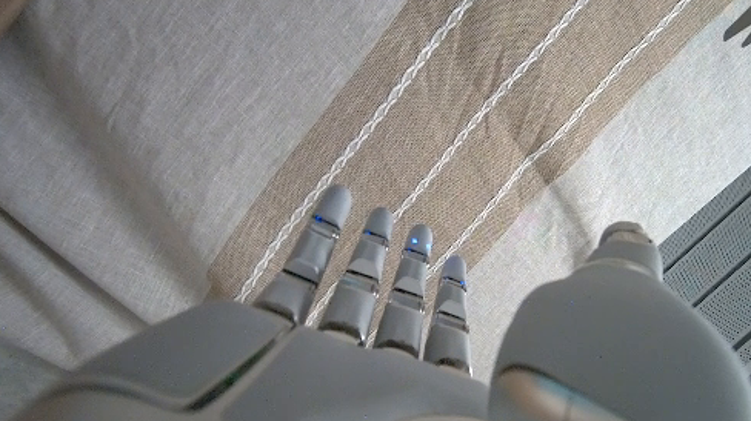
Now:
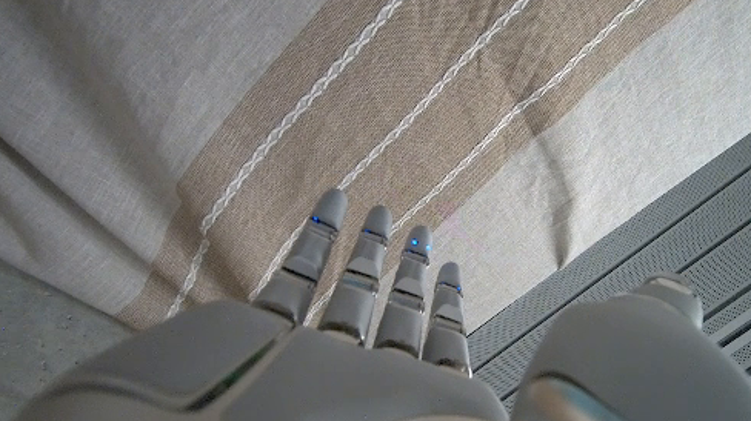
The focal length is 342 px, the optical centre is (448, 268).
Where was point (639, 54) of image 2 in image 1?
[641, 97]
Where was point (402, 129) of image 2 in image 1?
[418, 194]
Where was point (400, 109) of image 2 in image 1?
[415, 176]
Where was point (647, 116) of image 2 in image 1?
[656, 152]
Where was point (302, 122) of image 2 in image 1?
[323, 199]
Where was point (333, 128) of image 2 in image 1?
[352, 201]
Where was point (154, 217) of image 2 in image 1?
[186, 303]
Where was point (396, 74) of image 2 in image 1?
[409, 145]
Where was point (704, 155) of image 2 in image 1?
[719, 182]
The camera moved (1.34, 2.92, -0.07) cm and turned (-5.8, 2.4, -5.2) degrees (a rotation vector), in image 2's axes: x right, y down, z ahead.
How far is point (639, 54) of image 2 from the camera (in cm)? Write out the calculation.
Same point in image 1: (641, 97)
Lens distortion: small, but non-square pixels can throw off triangulation
Depth: about 53.8 cm
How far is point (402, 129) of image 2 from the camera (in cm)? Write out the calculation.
Same point in image 1: (418, 194)
Lens distortion: small, but non-square pixels can throw off triangulation
Depth: about 51.5 cm
